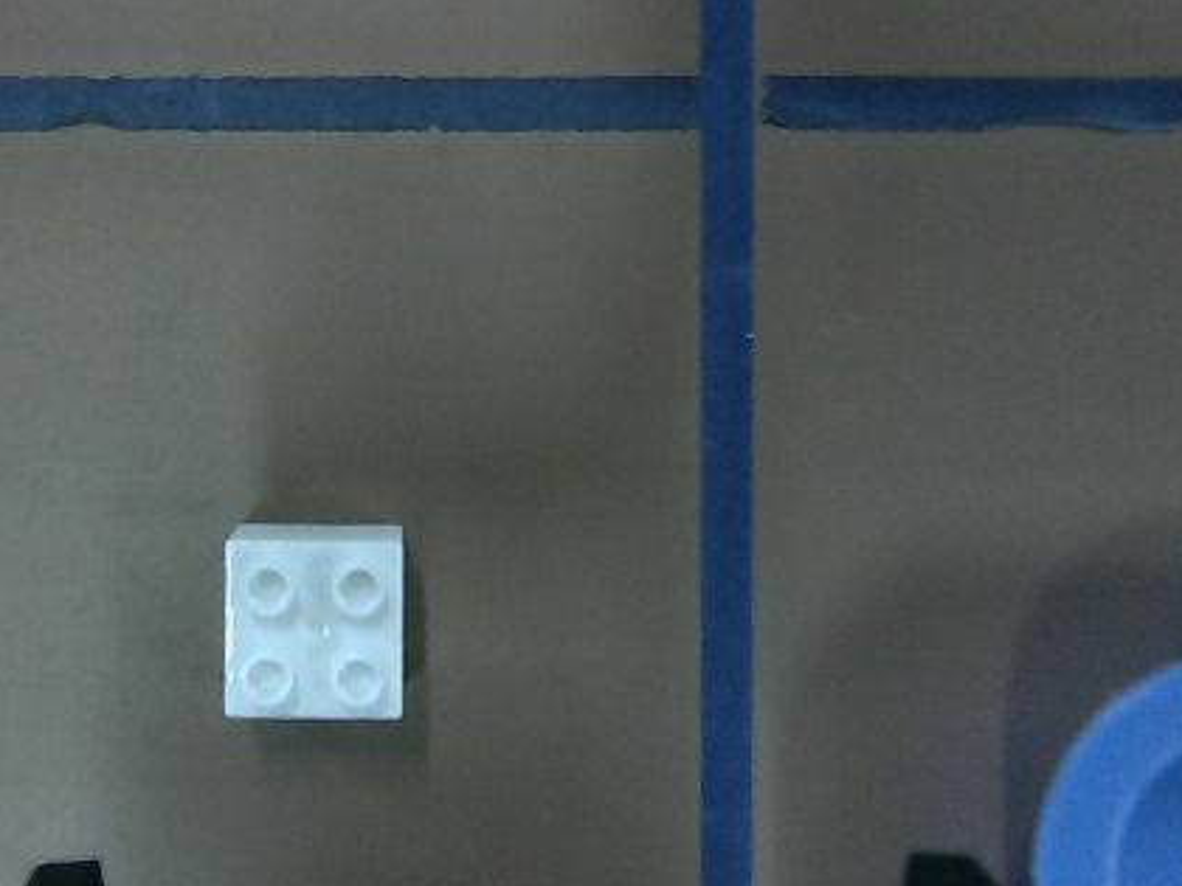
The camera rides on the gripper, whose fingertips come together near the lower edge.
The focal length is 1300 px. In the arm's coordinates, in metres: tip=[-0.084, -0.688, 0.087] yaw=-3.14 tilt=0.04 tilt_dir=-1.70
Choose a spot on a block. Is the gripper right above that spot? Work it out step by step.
Block: pixel (310, 589)
Going straight down, the gripper lands at: (470, 666)
Gap right in the picture ~ -0.030 m
Gap up in the picture ~ 0.019 m
Picture right, in the arm's axes = (cos(yaw), sin(yaw)) = (cos(-3.14), sin(-3.14)) = (-1.000, -0.002)
Picture up, in the arm's axes = (-sin(yaw), cos(yaw)) = (0.002, -1.000)
Move = gap right * picture right + gap up * picture up = -0.030 * (-1.000, -0.002) + 0.019 * (0.002, -1.000) = (0.030, -0.019) m
Target = tip + move = (-0.084, -0.688) + (0.030, -0.019) = (-0.054, -0.707) m
Distance to move = sqrt(0.030**2 + (-0.019)**2) = 0.036 m
Lined up (within 0.02 m)? 0.036 >= 0.02, so no
